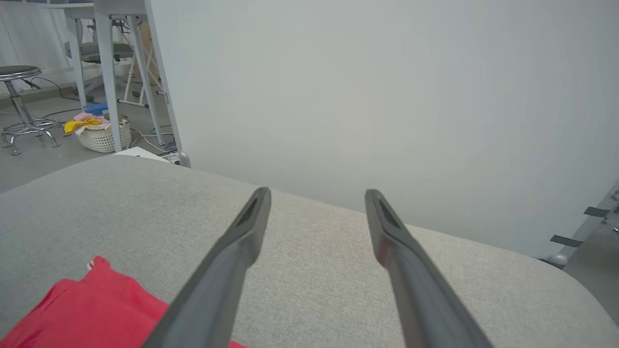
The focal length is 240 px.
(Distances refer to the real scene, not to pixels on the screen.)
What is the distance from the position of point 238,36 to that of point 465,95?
1.767 feet

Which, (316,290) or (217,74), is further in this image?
(217,74)

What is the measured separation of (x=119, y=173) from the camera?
51.2 cm

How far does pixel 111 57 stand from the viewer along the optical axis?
1003 millimetres

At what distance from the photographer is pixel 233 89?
2.191ft

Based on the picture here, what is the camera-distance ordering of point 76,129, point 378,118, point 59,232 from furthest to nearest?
point 76,129, point 378,118, point 59,232

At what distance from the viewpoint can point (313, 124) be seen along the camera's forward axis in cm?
62.7

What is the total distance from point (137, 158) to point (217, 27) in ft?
1.309

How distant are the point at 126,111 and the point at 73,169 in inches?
73.62

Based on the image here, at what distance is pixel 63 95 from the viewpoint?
2.332 meters

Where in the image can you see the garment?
(91, 309)

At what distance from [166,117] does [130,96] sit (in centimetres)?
70.8

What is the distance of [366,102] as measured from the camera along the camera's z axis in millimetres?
549

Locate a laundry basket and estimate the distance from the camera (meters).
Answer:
(103,135), 1.308 meters

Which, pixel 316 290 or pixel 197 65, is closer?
pixel 316 290

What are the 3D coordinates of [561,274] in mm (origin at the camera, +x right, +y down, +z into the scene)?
(426, 170, 375)

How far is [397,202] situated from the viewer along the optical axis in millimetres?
643

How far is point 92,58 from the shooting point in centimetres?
205.2

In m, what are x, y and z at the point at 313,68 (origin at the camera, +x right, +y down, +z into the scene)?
(0.012, -0.248, 0.556)
